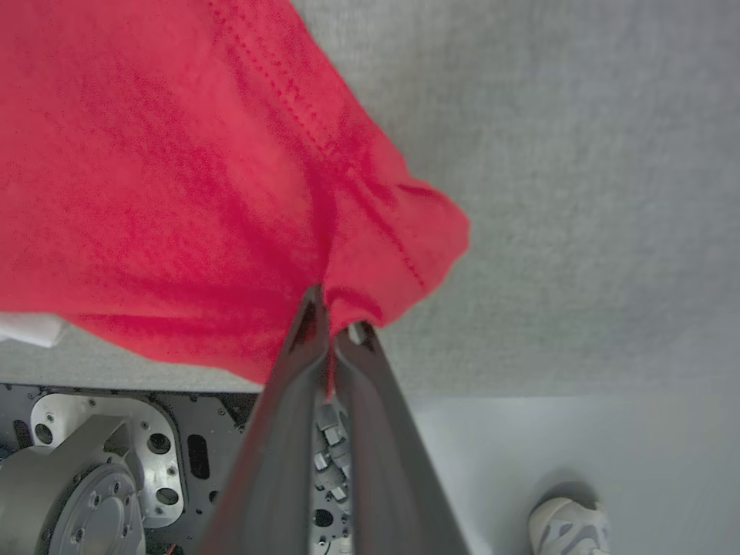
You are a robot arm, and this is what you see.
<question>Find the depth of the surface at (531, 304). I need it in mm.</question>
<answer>~120 mm</answer>
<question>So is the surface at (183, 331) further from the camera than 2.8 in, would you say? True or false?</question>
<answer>True</answer>
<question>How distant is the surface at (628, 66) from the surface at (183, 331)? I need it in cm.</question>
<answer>~15.7 cm</answer>
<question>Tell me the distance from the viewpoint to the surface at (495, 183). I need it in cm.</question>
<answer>~10.8 cm</answer>
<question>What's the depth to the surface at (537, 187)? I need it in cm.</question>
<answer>~10.7 cm</answer>
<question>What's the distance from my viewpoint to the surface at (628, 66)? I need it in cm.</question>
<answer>~9.6 cm</answer>
